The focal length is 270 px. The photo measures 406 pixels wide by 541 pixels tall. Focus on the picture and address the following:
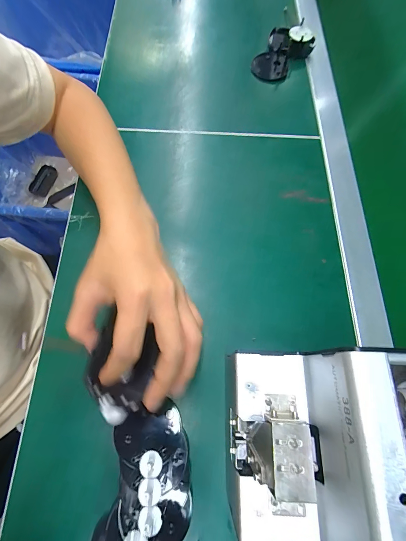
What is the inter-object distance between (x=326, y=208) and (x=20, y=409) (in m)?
0.49

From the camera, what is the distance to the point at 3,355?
0.30 metres

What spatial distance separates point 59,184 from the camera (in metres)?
0.85

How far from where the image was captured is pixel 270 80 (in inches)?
16.74

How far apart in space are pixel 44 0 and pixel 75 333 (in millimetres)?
1101

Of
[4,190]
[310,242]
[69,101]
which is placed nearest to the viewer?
[69,101]

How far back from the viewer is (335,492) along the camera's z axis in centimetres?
18.9

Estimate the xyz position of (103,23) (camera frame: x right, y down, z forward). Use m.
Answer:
(-0.297, -0.742, 0.781)

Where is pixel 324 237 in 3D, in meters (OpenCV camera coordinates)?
(0.154, -0.042, 0.346)

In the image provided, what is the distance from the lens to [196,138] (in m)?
0.38

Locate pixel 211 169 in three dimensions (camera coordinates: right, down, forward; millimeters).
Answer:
(12, -138, 363)

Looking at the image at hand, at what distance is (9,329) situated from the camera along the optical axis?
29.5 cm

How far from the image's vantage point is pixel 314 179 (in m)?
0.37

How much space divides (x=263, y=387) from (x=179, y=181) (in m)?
0.27

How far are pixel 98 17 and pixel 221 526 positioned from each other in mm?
1169

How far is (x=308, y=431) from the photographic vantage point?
0.18 m

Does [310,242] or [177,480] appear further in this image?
[310,242]

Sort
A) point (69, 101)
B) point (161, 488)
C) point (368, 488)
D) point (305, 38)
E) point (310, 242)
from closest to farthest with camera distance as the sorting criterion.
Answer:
point (368, 488), point (161, 488), point (69, 101), point (310, 242), point (305, 38)

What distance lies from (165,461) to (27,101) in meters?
0.36

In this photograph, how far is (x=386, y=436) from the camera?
143 mm

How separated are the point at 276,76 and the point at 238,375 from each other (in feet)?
1.49

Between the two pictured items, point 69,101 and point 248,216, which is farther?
point 248,216

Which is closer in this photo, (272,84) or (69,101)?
(69,101)
